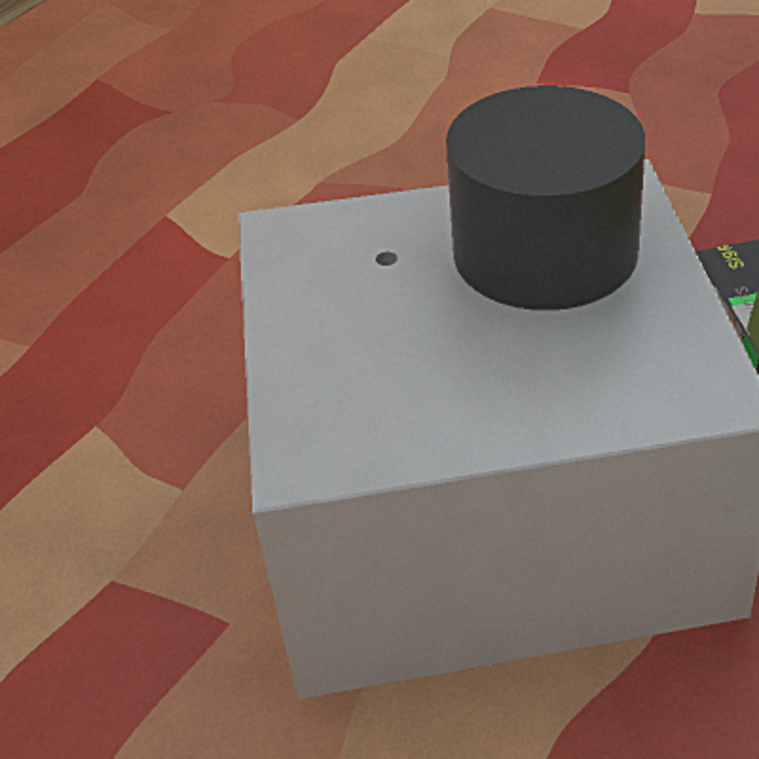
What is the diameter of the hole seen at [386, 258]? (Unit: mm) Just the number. 5
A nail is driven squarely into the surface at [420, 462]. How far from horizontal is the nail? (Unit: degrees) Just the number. 90
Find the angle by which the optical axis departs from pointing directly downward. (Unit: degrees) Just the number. 46
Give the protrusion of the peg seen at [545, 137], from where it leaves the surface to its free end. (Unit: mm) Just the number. 30
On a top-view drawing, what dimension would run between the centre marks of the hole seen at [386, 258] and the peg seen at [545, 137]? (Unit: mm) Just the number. 36
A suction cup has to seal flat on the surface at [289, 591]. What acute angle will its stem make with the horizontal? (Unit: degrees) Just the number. 0
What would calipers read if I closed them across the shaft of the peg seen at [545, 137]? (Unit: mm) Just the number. 42
